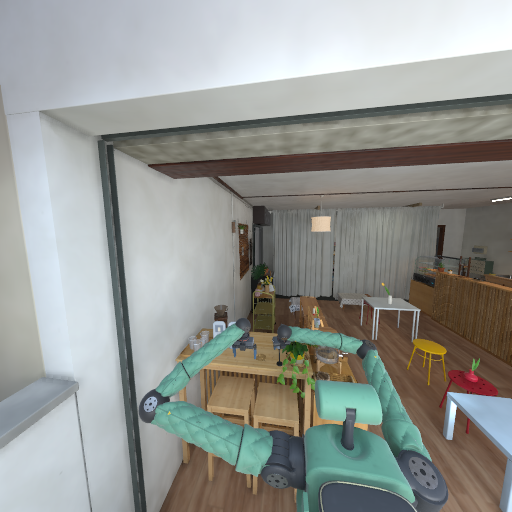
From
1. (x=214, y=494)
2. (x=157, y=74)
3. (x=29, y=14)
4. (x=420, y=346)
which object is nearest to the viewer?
(x=157, y=74)

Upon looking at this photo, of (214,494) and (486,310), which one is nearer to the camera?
(214,494)

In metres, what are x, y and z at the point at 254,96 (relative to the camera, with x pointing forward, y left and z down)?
(0.628, 0.005, -0.525)

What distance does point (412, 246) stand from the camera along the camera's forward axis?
5.17 meters

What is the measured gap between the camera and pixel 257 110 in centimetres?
70.0

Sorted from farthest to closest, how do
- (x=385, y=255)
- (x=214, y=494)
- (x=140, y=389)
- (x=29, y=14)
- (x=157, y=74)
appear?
(x=385, y=255) > (x=214, y=494) > (x=140, y=389) > (x=29, y=14) > (x=157, y=74)

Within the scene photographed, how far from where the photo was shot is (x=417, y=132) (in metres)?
0.86

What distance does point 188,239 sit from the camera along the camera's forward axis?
177.3 centimetres

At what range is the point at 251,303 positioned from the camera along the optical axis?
4.70 metres

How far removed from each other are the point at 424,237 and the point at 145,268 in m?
6.49

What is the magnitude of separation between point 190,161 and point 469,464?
3339mm

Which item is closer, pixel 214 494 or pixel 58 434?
pixel 58 434

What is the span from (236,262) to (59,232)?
9.176 ft

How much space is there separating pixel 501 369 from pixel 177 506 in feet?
14.45

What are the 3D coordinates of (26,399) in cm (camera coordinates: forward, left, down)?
(73.1, 87.9, 55.0)

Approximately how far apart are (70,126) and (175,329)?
1.39 m

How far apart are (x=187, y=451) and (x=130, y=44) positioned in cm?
262.3

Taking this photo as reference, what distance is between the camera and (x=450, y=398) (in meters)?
1.82

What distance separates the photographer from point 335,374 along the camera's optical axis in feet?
5.08

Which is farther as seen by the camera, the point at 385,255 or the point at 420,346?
the point at 385,255

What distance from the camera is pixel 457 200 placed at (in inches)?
175.72

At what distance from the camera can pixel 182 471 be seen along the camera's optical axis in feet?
5.34

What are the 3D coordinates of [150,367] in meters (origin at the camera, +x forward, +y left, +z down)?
(1.287, 0.712, 0.752)
